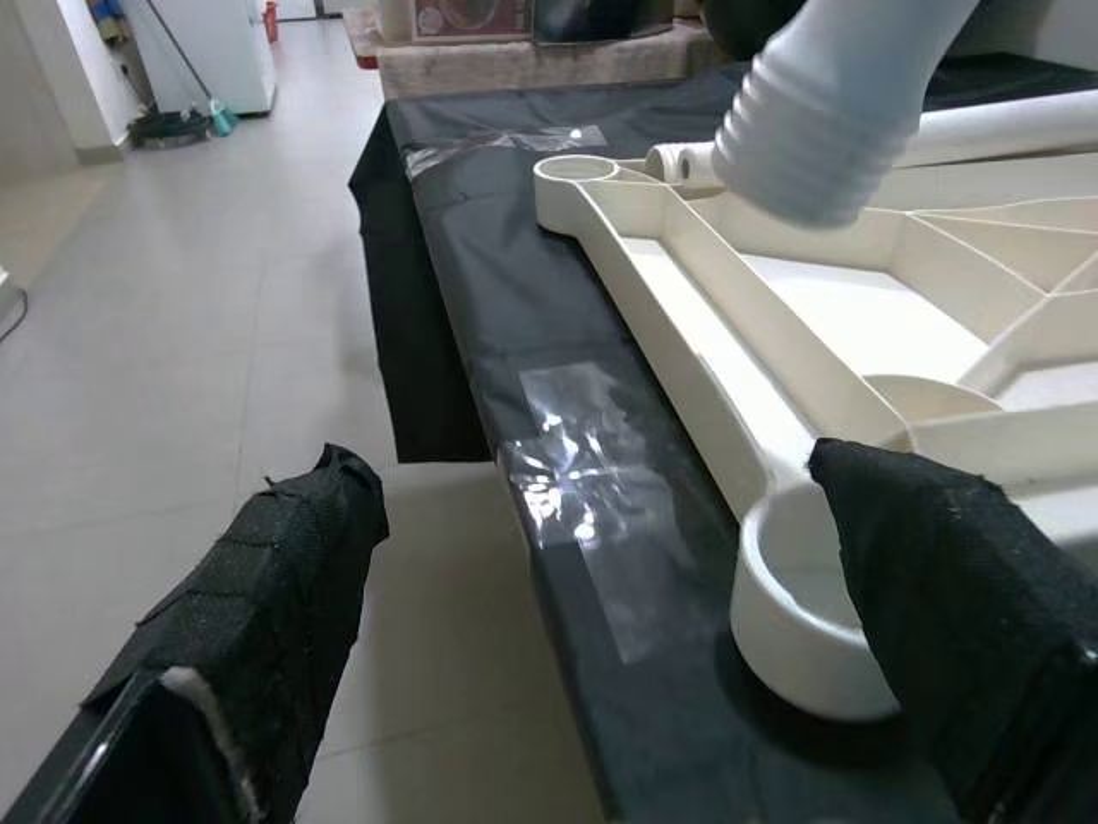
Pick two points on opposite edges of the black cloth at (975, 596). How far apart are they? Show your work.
Real span ≈ 3.7 cm
Edges: (905, 455), (1058, 761)
Span in pixels = √((1058 - 905)² + (761 - 455)²) = 342 px
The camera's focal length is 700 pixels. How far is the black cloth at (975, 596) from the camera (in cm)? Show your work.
Distance from the camera = focal length × real span / span in pixels = 700 × 3.7 / 342 = 7.6 cm
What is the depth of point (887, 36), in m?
0.161
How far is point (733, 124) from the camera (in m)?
0.193
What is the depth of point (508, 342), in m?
0.354
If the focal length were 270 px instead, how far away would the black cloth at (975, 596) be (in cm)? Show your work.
Distance from the camera = focal length × real span / span in pixels = 270 × 3.7 / 342 = 2.9 cm
